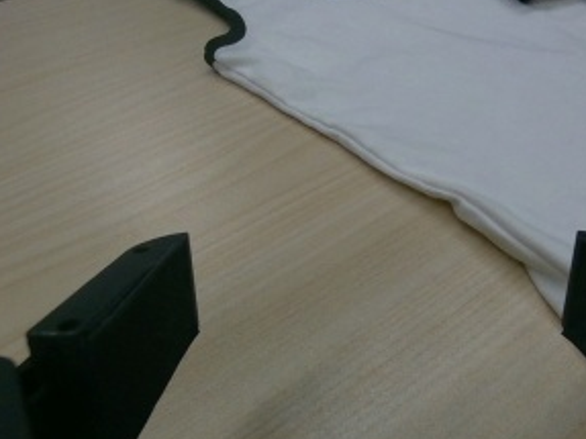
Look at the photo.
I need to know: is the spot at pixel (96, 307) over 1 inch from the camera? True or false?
True.
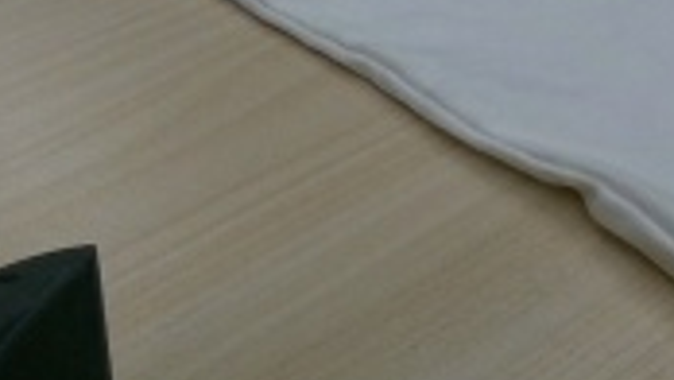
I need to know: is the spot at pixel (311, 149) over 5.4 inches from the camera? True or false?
True.
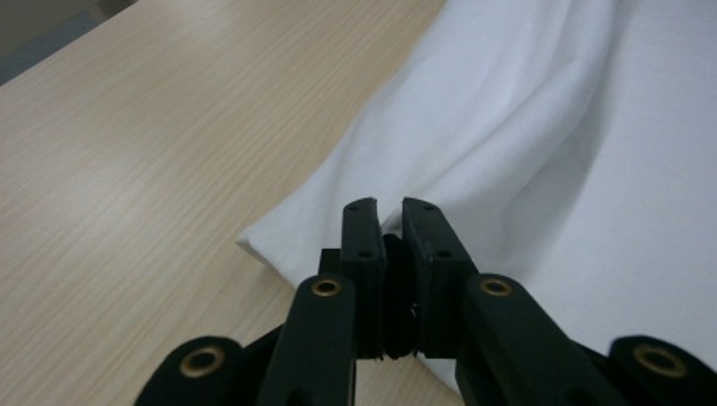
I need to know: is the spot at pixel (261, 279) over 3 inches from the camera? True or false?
True.
